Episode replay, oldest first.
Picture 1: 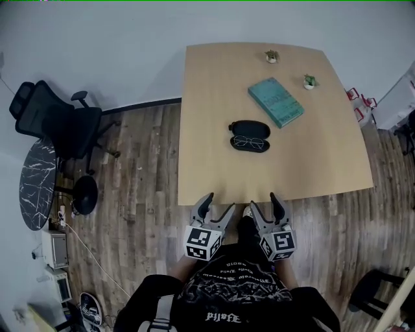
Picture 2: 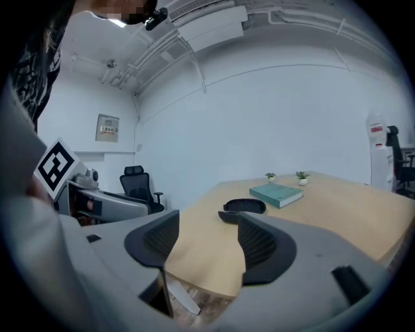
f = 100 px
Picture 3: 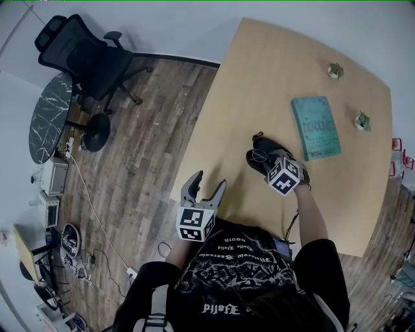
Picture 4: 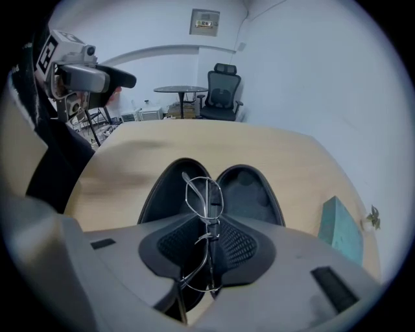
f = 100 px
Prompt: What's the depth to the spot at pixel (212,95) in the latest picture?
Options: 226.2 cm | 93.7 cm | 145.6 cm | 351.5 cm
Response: 145.6 cm

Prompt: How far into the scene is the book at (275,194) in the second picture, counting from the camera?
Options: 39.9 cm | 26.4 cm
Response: 39.9 cm

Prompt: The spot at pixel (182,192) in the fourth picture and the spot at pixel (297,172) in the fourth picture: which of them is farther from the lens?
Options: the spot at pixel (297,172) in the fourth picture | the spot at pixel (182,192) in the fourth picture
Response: the spot at pixel (297,172) in the fourth picture

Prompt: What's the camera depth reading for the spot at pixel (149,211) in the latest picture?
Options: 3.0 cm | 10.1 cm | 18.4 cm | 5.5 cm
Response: 10.1 cm

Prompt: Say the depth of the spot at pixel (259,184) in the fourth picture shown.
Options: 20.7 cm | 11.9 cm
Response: 11.9 cm

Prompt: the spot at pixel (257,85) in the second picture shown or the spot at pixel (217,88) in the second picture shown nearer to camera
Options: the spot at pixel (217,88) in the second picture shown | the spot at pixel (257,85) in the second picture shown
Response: the spot at pixel (257,85) in the second picture shown

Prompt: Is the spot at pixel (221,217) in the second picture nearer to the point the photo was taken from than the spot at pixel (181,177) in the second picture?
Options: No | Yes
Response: Yes

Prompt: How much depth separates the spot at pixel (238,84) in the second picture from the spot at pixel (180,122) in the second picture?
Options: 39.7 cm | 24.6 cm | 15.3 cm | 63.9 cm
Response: 39.7 cm

